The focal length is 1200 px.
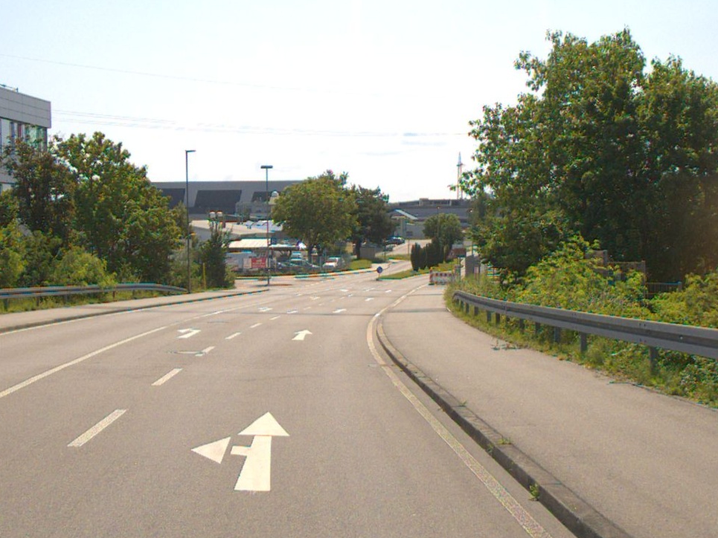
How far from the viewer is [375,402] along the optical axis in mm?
14272

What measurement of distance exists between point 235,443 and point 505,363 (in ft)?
27.9

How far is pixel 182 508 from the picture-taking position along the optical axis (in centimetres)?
778

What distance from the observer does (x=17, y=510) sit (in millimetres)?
7520

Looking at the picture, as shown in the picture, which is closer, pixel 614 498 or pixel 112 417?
pixel 614 498

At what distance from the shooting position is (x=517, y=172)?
40.8 meters

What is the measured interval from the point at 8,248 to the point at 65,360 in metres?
22.6

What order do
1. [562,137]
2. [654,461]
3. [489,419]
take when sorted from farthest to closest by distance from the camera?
[562,137] > [489,419] > [654,461]

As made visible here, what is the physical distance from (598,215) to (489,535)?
27263mm

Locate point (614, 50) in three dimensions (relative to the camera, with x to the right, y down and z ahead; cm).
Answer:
(778, -635, 3724)

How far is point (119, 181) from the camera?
63021 millimetres

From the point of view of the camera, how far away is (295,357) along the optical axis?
2169 centimetres

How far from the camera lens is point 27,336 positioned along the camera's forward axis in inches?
1072

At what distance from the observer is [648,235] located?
34052mm

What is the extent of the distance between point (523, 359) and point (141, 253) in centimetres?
5252

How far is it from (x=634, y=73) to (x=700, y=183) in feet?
13.7

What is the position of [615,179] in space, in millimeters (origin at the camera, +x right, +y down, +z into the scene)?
(8070, -2694, 38412)

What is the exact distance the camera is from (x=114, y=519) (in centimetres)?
736

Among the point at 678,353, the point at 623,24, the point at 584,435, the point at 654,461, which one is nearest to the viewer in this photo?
the point at 654,461

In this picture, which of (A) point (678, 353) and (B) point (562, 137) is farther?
(B) point (562, 137)

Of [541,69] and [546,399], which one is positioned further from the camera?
[541,69]

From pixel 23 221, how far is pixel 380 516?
48359mm

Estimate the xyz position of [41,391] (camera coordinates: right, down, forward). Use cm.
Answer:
(-400, 147, 1492)
